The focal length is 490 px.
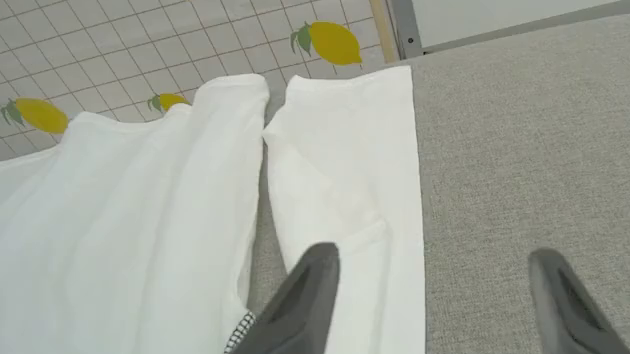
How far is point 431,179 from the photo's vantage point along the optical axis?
0.27 m

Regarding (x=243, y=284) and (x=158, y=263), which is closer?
(x=243, y=284)

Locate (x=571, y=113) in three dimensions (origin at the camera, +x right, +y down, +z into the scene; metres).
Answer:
(0.159, -0.041, 0.287)

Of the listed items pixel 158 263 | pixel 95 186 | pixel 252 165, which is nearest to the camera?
pixel 158 263

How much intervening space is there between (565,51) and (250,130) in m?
0.25

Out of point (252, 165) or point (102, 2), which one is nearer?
point (252, 165)

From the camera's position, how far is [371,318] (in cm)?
20.9

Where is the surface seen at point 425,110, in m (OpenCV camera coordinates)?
(0.077, -0.046, 0.340)

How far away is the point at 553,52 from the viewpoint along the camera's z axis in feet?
1.19

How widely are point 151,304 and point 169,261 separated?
28mm

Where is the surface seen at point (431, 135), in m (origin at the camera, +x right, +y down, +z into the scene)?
(0.075, -0.027, 0.312)

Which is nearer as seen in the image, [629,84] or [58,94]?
[629,84]

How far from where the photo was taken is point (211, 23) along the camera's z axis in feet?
3.12

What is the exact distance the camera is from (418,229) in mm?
243

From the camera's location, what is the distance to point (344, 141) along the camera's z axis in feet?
1.10

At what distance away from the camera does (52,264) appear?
326 mm

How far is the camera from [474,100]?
0.33 meters

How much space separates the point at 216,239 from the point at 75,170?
0.19 meters

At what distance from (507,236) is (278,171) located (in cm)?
15.5

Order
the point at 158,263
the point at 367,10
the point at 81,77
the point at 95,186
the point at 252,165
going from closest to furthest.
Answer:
1. the point at 158,263
2. the point at 252,165
3. the point at 95,186
4. the point at 367,10
5. the point at 81,77

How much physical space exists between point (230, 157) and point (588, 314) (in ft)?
1.00

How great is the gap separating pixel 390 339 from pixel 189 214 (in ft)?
0.54

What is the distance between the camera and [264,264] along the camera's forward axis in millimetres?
263
